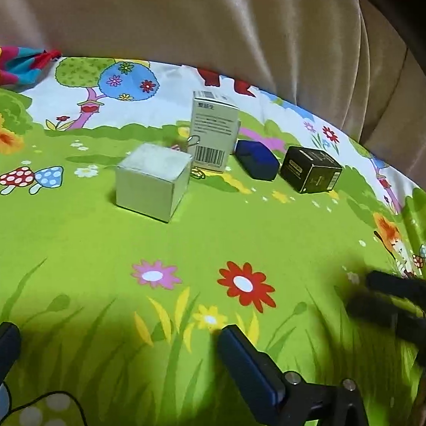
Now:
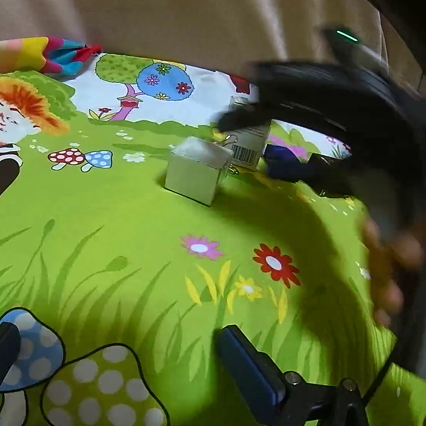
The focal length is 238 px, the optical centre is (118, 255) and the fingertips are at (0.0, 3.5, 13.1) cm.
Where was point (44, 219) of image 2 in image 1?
out of view
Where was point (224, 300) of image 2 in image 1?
[180, 336]
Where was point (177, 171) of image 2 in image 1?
[126, 187]
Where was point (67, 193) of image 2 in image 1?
[13, 222]
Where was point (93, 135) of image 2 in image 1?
[47, 149]
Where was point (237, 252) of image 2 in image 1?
[199, 276]
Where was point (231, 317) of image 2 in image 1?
[188, 356]
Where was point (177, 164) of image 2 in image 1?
[125, 179]
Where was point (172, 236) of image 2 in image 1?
[121, 264]
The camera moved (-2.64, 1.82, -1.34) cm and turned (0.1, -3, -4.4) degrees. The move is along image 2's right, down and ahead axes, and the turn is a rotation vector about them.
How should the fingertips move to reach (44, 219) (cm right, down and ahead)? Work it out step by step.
Same point in image 1: out of view, so can't triangulate
Depth by eye ~ 16.0 cm
Right of the camera ~ -5.2 cm
Down from the camera ~ -2.5 cm
From the fingertips = (right, down, depth) - fingertips = (-5.2, -2.5, 16.0) - (0.0, 3.5, 13.1) = (-5.2, -6.0, 2.9) cm
Between the fingers? no
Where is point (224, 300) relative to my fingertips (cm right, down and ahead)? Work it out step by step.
Same point in image 1: (180, 336)
Lens distortion: large, but it mostly cancels out here
Without the rotation = (180, 336) rotated by (-0.1, 3, 4.4) degrees = (187, 343)
Disparity in y = 343 - 300 = 43 px
Pixels from centre = 343 - 255 = 88 px
Depth = (focal length * move down - pixels from centre * move ahead) / disparity = (238 * 1.82 - 88 * (-1.34)) / 43 = (433.16 - (-117.92)) / 43 = 551.08 / 43 = 12.8 cm
Right of the camera ~ 6.2 cm
Down from the camera ~ 2.6 cm
From the fingertips = (right, down, depth) - fingertips = (6.2, 2.6, 12.8) - (0.0, 3.5, 13.1) = (6.2, -0.9, -0.3) cm
Between the fingers? no
